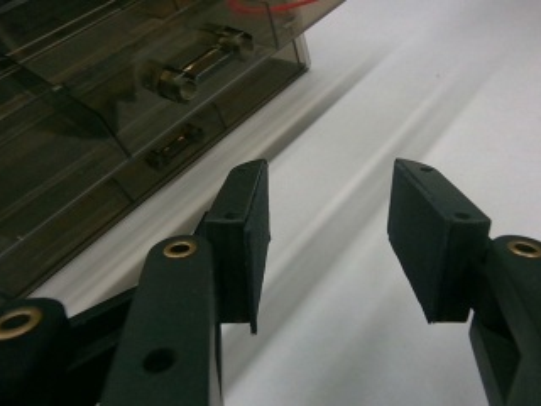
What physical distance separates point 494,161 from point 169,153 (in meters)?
0.168

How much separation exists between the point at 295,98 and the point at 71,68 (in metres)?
0.131

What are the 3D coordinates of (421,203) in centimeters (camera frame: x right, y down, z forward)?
(3.7, 0.0, 8.6)

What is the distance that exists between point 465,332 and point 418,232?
0.054 metres

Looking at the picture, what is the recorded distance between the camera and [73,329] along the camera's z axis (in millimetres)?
69

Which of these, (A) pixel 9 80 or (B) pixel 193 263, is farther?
(A) pixel 9 80

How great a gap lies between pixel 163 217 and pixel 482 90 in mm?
191

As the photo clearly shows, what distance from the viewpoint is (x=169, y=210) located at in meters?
0.205

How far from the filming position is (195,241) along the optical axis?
0.081 meters

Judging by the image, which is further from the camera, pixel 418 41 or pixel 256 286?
pixel 418 41

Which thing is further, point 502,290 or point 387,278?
point 387,278

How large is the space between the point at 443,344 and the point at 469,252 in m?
0.058

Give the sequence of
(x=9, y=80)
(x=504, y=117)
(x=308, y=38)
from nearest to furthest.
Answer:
(x=9, y=80) < (x=504, y=117) < (x=308, y=38)

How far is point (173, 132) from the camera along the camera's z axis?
0.210 metres

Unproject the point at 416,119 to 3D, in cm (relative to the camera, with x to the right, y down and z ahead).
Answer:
(8.1, -4.6, 19.6)

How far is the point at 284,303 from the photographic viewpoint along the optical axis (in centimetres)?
14.6

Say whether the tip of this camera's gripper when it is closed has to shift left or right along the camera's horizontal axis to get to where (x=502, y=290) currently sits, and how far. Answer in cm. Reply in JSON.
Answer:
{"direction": "right", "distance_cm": 2.2}

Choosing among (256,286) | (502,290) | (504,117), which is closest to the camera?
(502,290)

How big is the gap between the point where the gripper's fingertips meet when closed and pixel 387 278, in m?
0.047

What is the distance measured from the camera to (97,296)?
17.8cm

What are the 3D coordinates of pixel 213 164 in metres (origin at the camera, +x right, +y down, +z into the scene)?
(-0.033, -0.023, 0.221)

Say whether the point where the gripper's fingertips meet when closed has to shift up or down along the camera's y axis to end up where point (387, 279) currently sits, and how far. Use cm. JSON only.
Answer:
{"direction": "down", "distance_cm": 2.8}

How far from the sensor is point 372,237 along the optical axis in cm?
15.3

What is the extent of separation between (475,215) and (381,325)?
0.067 m

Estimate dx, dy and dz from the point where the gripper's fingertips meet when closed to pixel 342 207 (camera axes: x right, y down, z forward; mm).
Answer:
(14, 0, 60)

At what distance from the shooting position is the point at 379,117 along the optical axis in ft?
0.678

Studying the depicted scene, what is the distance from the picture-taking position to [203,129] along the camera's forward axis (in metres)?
0.222
